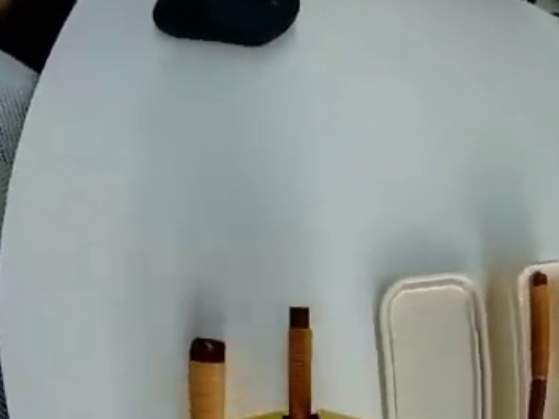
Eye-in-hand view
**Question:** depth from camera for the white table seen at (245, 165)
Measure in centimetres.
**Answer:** 17 cm

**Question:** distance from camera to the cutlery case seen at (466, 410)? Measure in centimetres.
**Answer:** 12 cm

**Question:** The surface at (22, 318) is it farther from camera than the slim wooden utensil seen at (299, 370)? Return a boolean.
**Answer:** true

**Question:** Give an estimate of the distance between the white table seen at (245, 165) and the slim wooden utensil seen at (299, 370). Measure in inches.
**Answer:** 4 in

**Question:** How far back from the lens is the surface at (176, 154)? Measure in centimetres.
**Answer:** 17 cm

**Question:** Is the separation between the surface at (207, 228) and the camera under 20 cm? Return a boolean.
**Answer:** true

